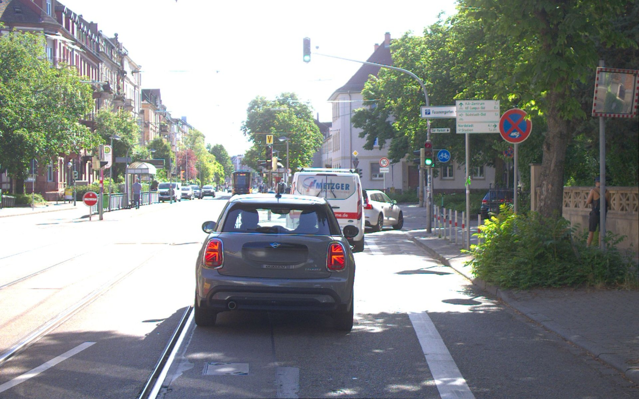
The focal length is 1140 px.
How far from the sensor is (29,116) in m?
69.7

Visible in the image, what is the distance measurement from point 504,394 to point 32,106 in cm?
7090

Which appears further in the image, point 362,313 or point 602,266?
point 602,266

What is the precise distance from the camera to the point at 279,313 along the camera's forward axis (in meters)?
11.5

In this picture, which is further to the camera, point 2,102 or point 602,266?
point 2,102

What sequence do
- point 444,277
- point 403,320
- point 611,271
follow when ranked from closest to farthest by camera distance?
point 403,320 → point 611,271 → point 444,277

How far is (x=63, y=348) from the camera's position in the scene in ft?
34.9

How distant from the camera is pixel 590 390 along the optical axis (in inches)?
361

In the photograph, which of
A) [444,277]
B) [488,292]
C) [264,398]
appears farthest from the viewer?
[444,277]

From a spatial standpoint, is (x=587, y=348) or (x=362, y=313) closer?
(x=587, y=348)

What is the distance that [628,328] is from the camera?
1288 centimetres

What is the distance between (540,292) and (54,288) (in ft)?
23.4

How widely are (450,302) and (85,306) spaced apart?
5.04 metres

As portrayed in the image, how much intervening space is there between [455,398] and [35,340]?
15.7 feet

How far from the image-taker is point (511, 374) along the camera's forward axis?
391 inches

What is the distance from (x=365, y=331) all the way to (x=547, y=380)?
3.10 meters

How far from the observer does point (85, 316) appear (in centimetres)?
1328

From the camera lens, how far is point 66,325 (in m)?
12.4

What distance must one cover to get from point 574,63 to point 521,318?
15.0ft

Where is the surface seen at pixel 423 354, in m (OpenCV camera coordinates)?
(1.00, 1.50, 10.78)

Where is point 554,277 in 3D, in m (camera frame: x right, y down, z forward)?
(3.55, 1.22, 17.06)

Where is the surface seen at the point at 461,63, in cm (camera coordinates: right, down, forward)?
(700, -640, 5554)

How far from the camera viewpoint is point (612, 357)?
35.5ft
